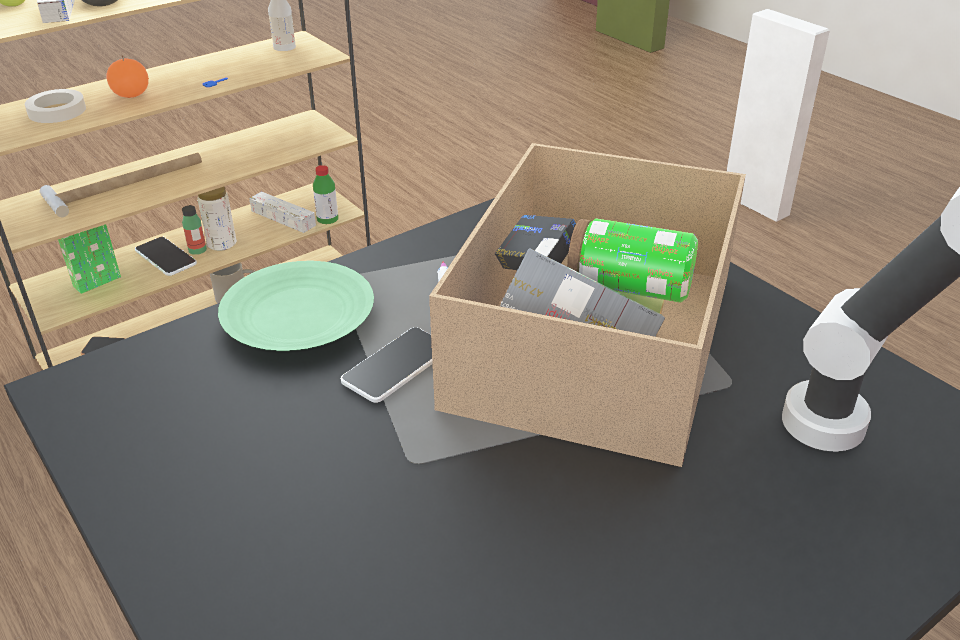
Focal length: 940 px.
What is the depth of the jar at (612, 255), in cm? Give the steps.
Real size ~ 14.6 cm
Edge pixels: (569, 248), (693, 269)
Apparent size = sqrt((693 - 569)**2 + (269 - 248)**2) = 126 px
Depth = focal length * real size / apparent size = 940 * 14.6 / 126 = 108.9 cm
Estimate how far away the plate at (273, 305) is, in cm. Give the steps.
Real size ~ 21.0 cm
Edge pixels: (219, 305), (372, 305)
Apparent size = 372 - 219 = 153 px
Depth = focal length * real size / apparent size = 940 * 21.0 / 153 = 129.0 cm
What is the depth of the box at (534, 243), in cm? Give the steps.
Real size ~ 8.6 cm
Edge pixels: (504, 241), (569, 246)
Apparent size = sqrt((569 - 504)**2 + (246 - 241)**2) = 65 px
Depth = focal length * real size / apparent size = 940 * 8.6 / 65 = 124.4 cm
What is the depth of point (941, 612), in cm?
91.7
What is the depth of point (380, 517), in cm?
101.1
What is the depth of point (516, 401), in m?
1.092
